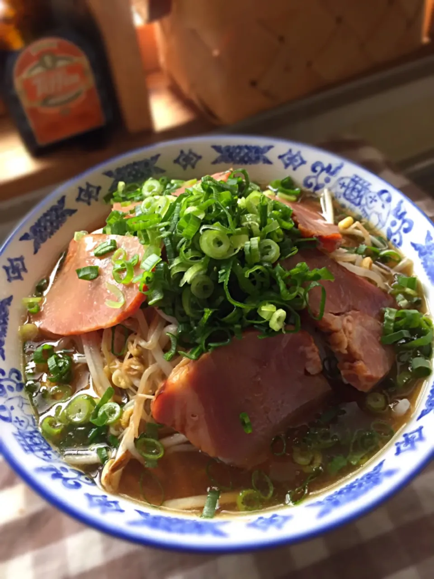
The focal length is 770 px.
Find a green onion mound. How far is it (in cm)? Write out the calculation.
Location: (217, 258)
Edge pixels: (115, 192), (319, 317)
Apparent size = √((319 - 115)² + (317 - 192)²) = 239 px
True size ≈ 11.4 cm
Distance from the camera = focal length × true size / apparent size = 770 × 11.4 / 239 = 36.7 cm
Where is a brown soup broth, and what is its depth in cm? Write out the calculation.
Location: (281, 454)
Edge pixels: (38, 419), (405, 422)
Apparent size = √((405 - 38)² + (422 - 419)²) = 367 px
True size ≈ 17.5 cm
Distance from the camera = focal length × true size / apparent size = 770 × 17.5 / 367 = 36.7 cm
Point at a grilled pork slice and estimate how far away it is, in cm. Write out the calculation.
Location: (242, 393)
Edge pixels: (161, 423), (320, 363)
Apparent size = √((320 - 161)² + (423 - 363)²) = 170 px
True size ≈ 7.9 cm
Distance from the camera = focal length × true size / apparent size = 770 × 7.9 / 170 = 35.8 cm
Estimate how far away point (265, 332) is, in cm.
35.7
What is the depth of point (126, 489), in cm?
35.6
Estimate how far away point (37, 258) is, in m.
0.431
